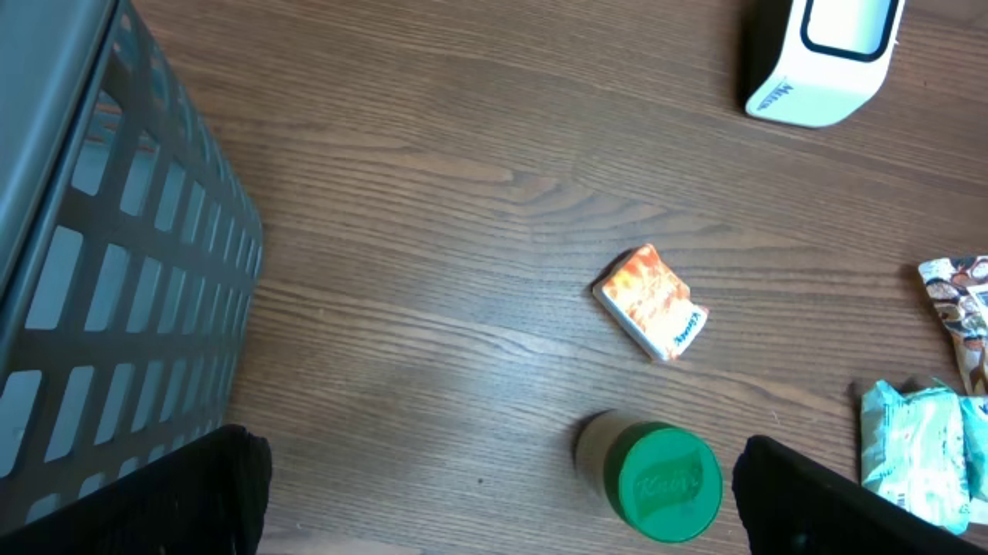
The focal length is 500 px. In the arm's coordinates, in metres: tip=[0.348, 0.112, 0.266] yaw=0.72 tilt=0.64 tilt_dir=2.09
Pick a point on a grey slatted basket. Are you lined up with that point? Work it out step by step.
Grey slatted basket: at (131, 248)
Going straight down, the gripper lands at: (437, 386)
Gap right in the image: about -0.107 m
Gap up in the image: about 0.051 m
Image right, in the arm's axes = (cos(yaw), sin(yaw)) = (cos(0.72), sin(0.72)) = (0.752, 0.659)
Image up, in the arm's axes = (-sin(yaw), cos(yaw)) = (-0.659, 0.752)
Move = gap right * image right + gap up * image up = -0.107 * (0.752, 0.659) + 0.051 * (-0.659, 0.752) = (-0.114, -0.032) m
New position = tip + move = (0.348, 0.112) + (-0.114, -0.032) = (0.234, 0.080) m
Length of the move = sqrt((-0.114)^2 + (-0.032)^2) = 0.118 m
Lined up (within 0.02 m)? 0.118 >= 0.02, so no
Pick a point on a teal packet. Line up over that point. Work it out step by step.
Teal packet: at (914, 470)
Going straight down, the gripper lands at: (437, 386)
Gap right in the image: about 0.365 m
Gap up in the image: about -0.062 m
Image right, in the arm's axes = (cos(yaw), sin(yaw)) = (cos(0.72), sin(0.72)) = (0.752, 0.659)
Image up, in the arm's axes = (-sin(yaw), cos(yaw)) = (-0.659, 0.752)
Move = gap right * image right + gap up * image up = 0.365 * (0.752, 0.659) + (-0.062) * (-0.659, 0.752) = (0.315, 0.194) m
New position = tip + move = (0.348, 0.112) + (0.315, 0.194) = (0.663, 0.306) m
Length of the move = sqrt(0.315^2 + 0.194^2) = 0.370 m
Lined up before the move (within 0.02 m)? 0.370 >= 0.02, so no
